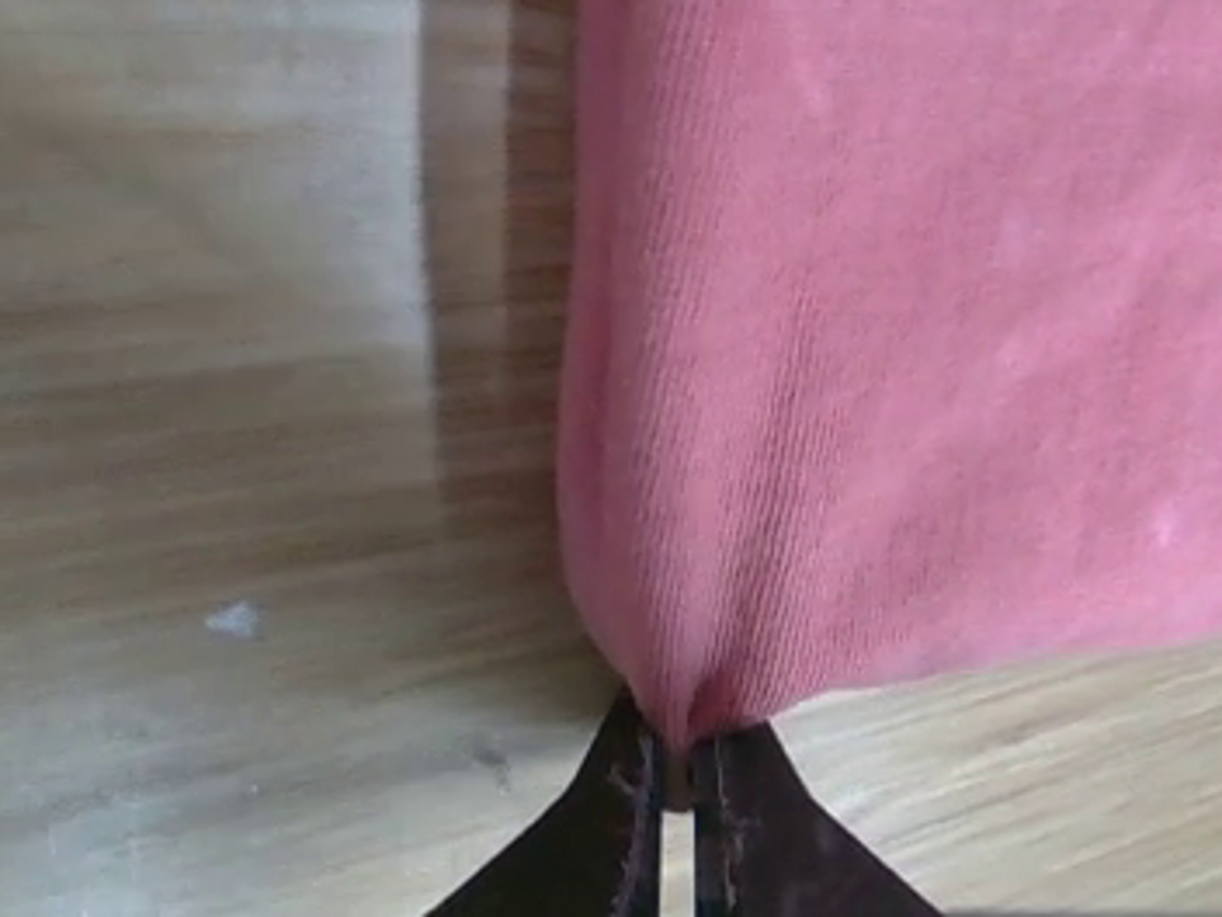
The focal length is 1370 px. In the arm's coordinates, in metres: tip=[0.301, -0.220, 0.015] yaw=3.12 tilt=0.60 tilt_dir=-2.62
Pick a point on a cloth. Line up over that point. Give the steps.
Cloth: at (1189, 161)
Spot straight below the gripper: (666, 685)
Offset right in the image ≈ 0.061 m
Offset up in the image ≈ 0.051 m
Image right, in the arm's axes = (cos(yaw), sin(yaw)) = (cos(3.12), sin(3.12)) = (-1.000, 0.022)
Image up, in the arm's axes = (-sin(yaw), cos(yaw)) = (-0.022, -1.000)
Move = offset right * image right + offset up * image up = 0.061 * (-1.000, 0.022) + 0.051 * (-0.022, -1.000) = (-0.062, -0.050) m
Goal = tip + move = (0.301, -0.220) + (-0.062, -0.050) = (0.239, -0.270) m
Distance to move = sqrt((-0.062)^2 + (-0.050)^2) = 0.080 m
Lined up to begin with (within 0.02 m)? 0.080 >= 0.02, so no
